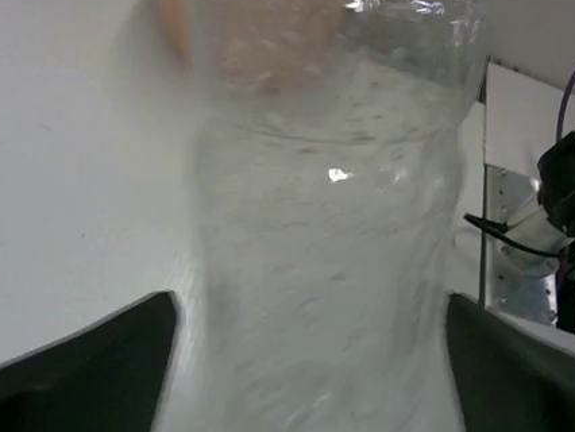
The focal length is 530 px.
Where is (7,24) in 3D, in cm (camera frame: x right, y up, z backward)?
(-30.4, 20.8, -60.7)

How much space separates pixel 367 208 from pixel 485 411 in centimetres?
48.8

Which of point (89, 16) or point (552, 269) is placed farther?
point (89, 16)

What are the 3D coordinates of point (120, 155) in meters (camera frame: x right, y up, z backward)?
(-0.168, 0.060, -0.554)

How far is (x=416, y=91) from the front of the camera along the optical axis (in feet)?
2.27

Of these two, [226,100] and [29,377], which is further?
[226,100]

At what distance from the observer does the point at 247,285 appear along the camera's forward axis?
1.668 ft

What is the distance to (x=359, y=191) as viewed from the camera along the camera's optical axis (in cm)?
59.5

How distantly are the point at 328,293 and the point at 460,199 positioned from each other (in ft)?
0.73

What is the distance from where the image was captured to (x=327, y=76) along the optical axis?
651 mm

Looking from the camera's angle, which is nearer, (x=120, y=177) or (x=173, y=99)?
(x=120, y=177)

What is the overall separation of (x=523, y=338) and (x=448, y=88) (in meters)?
0.67

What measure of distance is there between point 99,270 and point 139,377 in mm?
388

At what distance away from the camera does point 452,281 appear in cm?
56.6

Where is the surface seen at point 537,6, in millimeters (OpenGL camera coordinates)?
(336, 282, -693)

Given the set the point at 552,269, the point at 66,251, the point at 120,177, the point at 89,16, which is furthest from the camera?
the point at 89,16

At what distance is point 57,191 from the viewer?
518 millimetres

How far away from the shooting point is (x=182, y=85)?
621mm

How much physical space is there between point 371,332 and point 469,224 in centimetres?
19.7

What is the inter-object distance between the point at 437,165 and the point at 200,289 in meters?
0.33

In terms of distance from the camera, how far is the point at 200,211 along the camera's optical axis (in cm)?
54.1

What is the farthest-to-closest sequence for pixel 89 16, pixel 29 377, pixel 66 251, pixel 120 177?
1. pixel 89 16
2. pixel 120 177
3. pixel 66 251
4. pixel 29 377

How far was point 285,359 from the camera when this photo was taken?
476 mm
